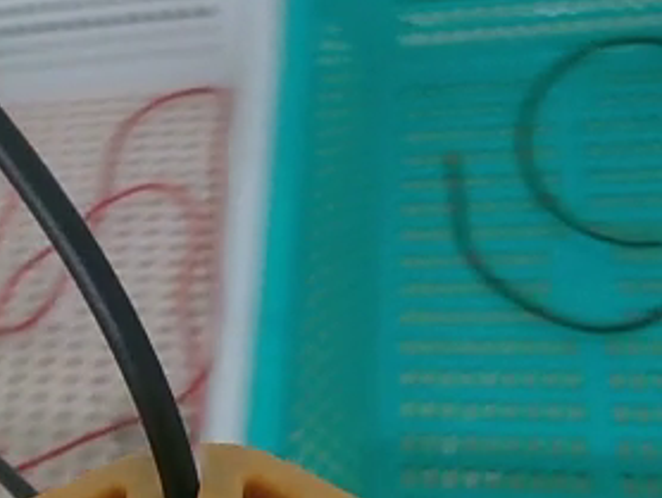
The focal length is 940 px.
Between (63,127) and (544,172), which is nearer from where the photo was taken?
(544,172)

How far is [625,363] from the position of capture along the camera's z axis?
0.449m

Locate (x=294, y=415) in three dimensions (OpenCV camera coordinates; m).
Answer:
(-0.015, 0.062, 0.364)

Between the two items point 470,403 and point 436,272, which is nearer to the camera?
point 470,403

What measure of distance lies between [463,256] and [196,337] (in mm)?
139

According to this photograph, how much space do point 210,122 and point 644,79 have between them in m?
0.235

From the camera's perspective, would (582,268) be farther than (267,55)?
Yes

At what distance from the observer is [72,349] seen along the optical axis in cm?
48.7

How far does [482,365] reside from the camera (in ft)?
1.499

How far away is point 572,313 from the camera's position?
463 mm

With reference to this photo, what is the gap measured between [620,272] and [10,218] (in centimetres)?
32.8

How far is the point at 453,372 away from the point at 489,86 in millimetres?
165

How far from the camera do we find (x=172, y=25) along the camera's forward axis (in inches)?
21.22

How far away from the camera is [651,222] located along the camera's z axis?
1.568ft

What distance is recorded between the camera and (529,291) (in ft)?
1.543

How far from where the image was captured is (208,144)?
535 mm

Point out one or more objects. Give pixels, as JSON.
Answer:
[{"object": "black cable", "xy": [8, 151]}]

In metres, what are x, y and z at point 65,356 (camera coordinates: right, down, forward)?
(-0.139, 0.057, 0.485)
